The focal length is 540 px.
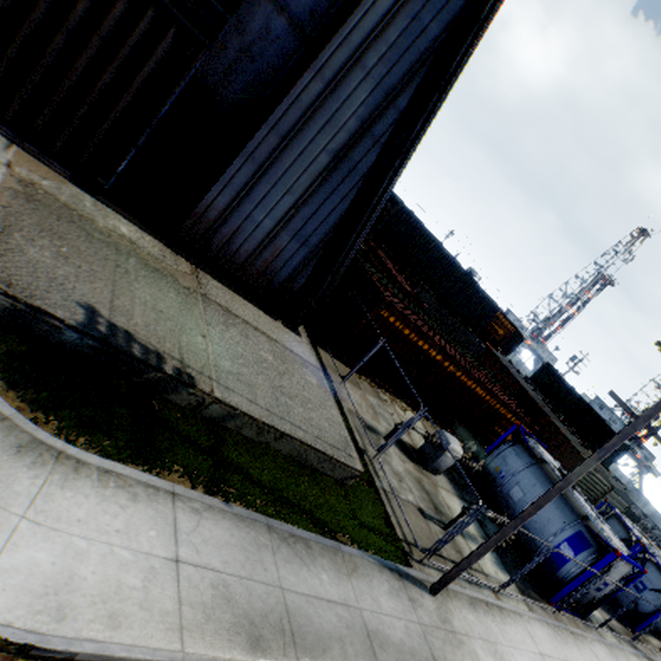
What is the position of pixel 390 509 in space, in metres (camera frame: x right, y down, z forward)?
(1.60, 4.73, 13.50)

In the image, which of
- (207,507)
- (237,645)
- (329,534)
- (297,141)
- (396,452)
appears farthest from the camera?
(396,452)

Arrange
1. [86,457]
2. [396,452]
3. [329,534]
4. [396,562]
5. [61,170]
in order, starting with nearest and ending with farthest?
[86,457]
[329,534]
[396,562]
[61,170]
[396,452]

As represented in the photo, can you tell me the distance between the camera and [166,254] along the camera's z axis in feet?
48.8

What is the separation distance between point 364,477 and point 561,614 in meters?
9.49

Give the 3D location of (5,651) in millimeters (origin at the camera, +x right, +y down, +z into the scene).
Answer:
(-3104, 3137, 5265)

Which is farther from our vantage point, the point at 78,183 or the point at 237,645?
the point at 78,183

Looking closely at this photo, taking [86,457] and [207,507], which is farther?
[207,507]

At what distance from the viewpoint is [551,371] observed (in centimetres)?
5199

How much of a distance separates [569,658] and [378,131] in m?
16.2

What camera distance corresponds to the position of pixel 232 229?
51.8ft

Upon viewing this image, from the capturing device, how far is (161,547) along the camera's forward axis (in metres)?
7.42

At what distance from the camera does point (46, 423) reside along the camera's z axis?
323 inches

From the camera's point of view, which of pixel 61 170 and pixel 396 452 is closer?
pixel 61 170

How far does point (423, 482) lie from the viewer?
667 inches

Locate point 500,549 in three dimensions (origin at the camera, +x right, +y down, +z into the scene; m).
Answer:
(5.98, 7.68, 17.25)

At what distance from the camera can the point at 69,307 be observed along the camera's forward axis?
9719 millimetres

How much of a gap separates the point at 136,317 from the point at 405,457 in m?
10.0

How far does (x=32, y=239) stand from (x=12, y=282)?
5.85ft

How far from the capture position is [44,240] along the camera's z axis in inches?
431

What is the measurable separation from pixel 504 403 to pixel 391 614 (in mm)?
16107

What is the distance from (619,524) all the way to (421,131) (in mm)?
21524

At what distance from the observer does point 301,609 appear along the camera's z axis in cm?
820
